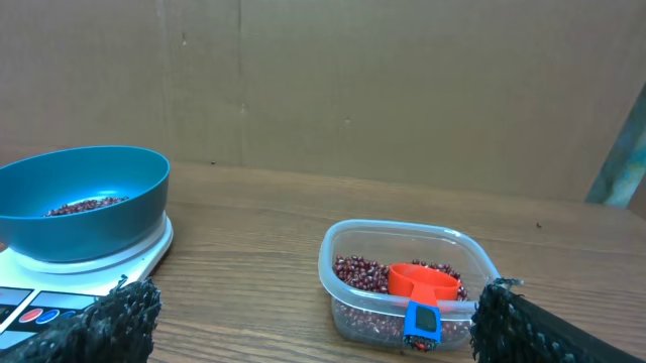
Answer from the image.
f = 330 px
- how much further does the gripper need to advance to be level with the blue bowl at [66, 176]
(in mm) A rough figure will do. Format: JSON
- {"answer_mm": 278}
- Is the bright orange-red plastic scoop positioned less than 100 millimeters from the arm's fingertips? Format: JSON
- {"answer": false}
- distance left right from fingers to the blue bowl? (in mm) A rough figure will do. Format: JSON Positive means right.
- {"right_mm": -304}
